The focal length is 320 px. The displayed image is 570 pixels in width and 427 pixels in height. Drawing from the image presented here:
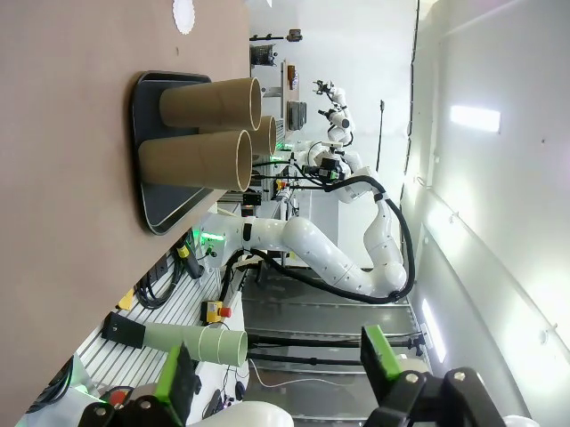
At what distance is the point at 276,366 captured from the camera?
10.310 ft

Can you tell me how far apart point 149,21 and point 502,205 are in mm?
2912

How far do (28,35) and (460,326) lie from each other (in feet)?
11.64

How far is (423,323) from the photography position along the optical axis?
3.46 metres

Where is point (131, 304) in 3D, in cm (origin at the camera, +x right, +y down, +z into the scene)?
(-32.7, 18.6, 64.9)

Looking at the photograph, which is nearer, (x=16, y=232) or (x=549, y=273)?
(x=16, y=232)

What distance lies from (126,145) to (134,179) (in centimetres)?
5.3

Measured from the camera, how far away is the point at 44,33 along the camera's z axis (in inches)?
8.60

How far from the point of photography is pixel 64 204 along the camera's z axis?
0.980 feet

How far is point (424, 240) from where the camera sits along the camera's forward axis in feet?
13.02

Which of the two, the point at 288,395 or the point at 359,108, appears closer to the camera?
the point at 288,395

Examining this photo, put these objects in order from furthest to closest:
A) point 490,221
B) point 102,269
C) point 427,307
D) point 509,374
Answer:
point 427,307 > point 490,221 > point 509,374 > point 102,269

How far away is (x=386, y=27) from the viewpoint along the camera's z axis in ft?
11.65

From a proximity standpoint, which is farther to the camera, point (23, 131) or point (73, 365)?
point (73, 365)

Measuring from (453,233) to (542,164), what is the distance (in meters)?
1.51

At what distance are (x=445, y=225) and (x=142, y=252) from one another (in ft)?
11.88

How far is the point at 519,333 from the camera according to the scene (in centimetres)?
184.0

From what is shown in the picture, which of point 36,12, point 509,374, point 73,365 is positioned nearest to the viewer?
point 36,12

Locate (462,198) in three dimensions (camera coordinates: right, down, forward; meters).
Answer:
(1.995, -0.240, 3.126)

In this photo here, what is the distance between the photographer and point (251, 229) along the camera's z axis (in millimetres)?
1030

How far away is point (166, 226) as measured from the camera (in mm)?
533

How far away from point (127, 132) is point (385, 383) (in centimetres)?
43.7

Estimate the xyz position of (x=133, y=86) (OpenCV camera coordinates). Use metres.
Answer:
(-0.210, -0.193, 0.405)
